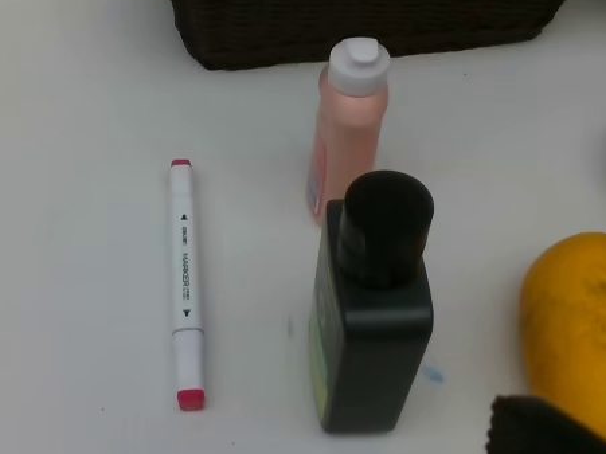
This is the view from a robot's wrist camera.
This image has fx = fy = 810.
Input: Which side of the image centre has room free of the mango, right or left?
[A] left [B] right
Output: A
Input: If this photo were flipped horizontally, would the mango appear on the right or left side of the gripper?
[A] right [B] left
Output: B
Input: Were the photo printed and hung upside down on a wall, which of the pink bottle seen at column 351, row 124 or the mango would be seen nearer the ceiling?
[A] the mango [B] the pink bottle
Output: A
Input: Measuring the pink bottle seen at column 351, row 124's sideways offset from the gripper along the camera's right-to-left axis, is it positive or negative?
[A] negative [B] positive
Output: A
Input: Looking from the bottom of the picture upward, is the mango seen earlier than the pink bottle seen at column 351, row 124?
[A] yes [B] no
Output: A
